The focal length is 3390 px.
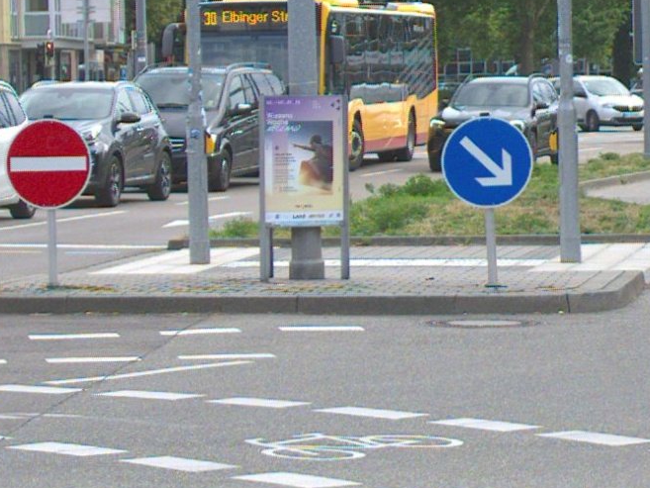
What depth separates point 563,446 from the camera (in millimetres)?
13993

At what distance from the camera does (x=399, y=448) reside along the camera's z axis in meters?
13.9

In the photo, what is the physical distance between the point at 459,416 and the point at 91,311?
706 centimetres

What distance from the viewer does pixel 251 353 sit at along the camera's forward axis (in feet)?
61.6

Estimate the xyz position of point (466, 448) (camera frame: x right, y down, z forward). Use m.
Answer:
(0.58, 0.83, 13.86)

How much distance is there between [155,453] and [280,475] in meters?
0.95

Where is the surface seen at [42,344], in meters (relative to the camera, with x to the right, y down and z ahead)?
(-1.63, 0.58, 19.61)

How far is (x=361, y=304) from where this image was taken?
71.1ft

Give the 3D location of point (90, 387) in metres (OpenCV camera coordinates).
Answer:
(-1.16, 0.70, 16.77)

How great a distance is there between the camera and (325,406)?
15.5 meters

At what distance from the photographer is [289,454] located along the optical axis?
13630mm

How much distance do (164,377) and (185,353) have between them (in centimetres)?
156

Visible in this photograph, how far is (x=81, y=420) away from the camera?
596 inches

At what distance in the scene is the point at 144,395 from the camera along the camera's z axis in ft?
53.0

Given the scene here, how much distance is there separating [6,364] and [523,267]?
348 inches

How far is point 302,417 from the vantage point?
1506 centimetres
